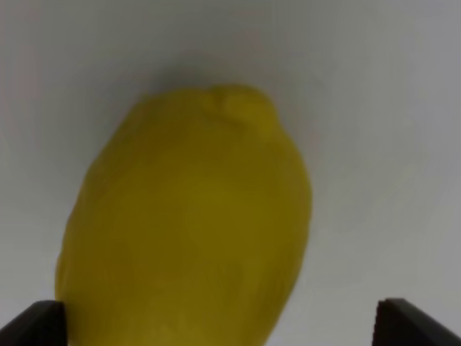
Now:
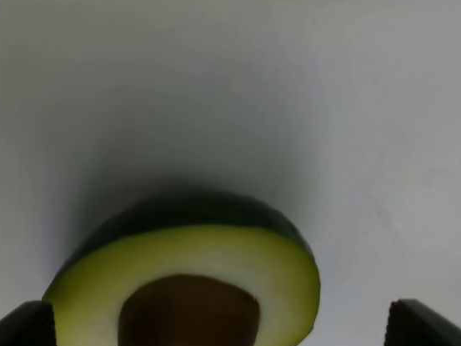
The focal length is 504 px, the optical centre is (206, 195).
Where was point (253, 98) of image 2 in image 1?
out of view
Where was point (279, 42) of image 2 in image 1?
out of view
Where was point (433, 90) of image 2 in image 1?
out of view
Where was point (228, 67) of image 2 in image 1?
out of view
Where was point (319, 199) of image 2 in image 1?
out of view
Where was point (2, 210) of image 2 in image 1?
out of view
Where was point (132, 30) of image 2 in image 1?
out of view
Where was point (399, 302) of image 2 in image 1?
on the gripper
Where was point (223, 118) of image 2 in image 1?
out of view
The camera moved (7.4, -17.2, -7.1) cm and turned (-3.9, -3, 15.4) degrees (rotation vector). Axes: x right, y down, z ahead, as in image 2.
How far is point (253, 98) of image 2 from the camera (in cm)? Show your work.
Same point in image 1: out of view, so can't triangulate
Depth ≈ 14.6 cm
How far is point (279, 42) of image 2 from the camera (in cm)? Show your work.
Same point in image 1: out of view, so can't triangulate
Depth ≈ 13.9 cm
